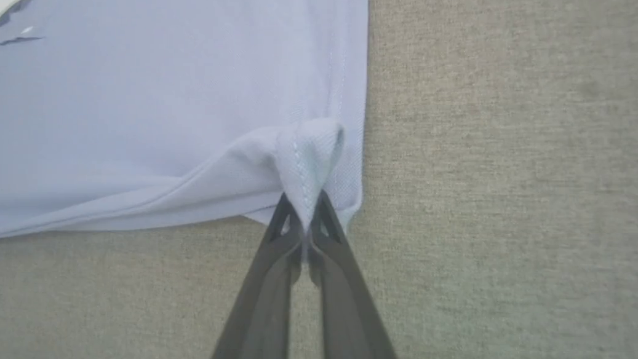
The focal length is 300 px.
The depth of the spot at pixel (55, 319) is 19 cm.
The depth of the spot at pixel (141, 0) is 20 cm.
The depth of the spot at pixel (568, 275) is 12 cm.
